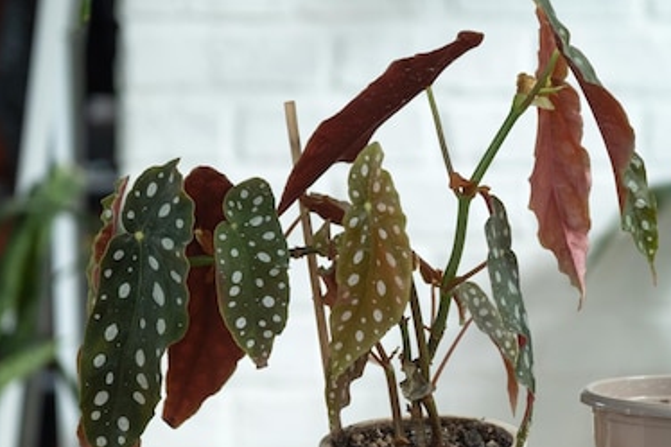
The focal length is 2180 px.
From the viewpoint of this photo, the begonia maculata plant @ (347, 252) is 1443 mm away.
